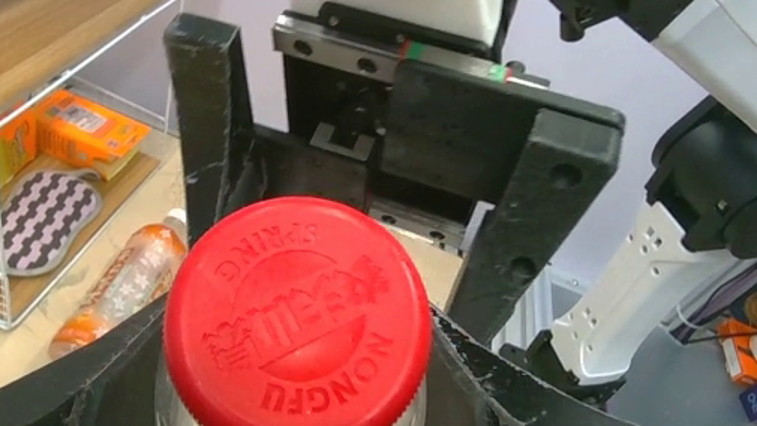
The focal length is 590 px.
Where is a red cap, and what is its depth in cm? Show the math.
Pixel: (297, 338)
Endpoints: (165, 330), (430, 330)
Apparent size = 430 - 165 = 265 px
True size ≈ 4.3 cm
Depth = focal length × true size / apparent size = 590 × 4.3 / 265 = 9.6 cm
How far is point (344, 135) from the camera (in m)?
0.204
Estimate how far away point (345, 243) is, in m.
0.105
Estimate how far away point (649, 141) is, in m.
0.741
